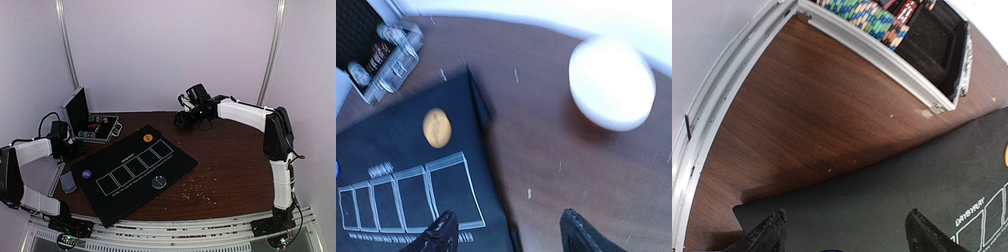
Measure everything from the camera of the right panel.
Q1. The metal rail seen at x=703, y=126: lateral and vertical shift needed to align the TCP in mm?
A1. 149 millimeters to the left and 31 millimeters up.

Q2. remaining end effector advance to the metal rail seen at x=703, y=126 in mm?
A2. 67 millimeters.

